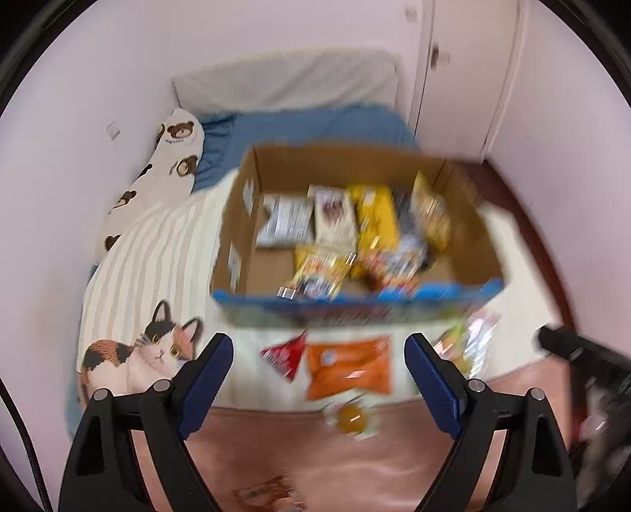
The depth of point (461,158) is 1.820m.
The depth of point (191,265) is 0.342m.
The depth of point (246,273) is 0.333m.
